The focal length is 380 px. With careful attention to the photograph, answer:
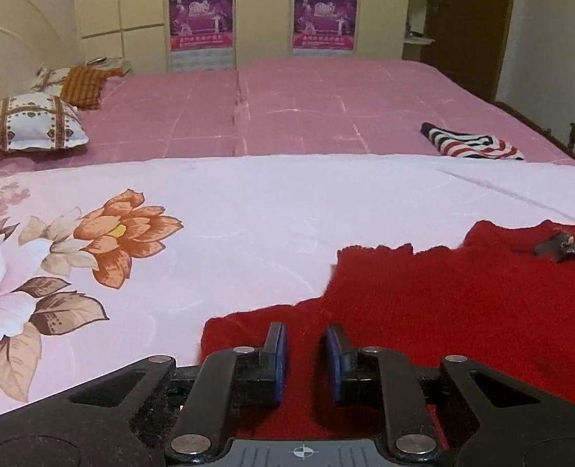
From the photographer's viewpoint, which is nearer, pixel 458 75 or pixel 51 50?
pixel 51 50

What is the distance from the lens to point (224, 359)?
9.5 centimetres

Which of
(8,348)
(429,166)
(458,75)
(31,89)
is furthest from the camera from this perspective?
(458,75)

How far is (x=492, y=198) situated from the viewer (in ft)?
0.856

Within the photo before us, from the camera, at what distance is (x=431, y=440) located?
6.0cm

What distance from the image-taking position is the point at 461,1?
2.424 meters

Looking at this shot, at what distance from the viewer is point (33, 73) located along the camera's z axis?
1.373 m

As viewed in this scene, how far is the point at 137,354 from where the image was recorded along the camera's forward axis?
0.154m

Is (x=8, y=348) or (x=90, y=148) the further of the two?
(x=90, y=148)

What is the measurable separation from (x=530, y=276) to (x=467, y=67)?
3261 millimetres

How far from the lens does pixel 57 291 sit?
18.0 centimetres

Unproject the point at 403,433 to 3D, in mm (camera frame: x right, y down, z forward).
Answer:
(22, 38, 64)

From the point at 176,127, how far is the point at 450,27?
253.9cm

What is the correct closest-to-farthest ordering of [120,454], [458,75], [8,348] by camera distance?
[120,454]
[8,348]
[458,75]

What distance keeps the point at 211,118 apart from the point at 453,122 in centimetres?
74.4

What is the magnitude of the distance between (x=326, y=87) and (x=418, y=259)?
1.180m

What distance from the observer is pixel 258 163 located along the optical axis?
293 mm

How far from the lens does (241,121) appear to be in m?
1.049

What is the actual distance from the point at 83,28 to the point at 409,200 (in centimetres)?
242.0

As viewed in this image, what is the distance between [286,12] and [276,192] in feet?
7.240

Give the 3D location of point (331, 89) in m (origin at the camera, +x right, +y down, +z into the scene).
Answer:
(0.142, -0.483, 1.226)

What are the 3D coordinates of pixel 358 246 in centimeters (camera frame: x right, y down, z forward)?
(3.9, 0.7, 20.7)

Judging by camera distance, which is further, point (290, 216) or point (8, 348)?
point (290, 216)
